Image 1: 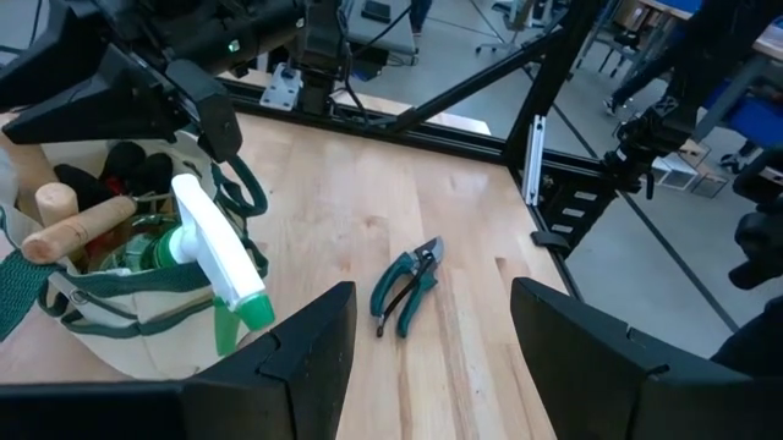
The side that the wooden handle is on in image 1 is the left.
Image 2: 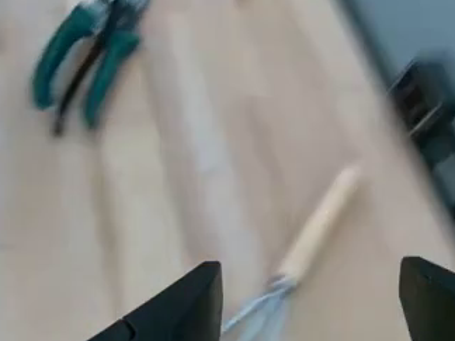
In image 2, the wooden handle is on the right.
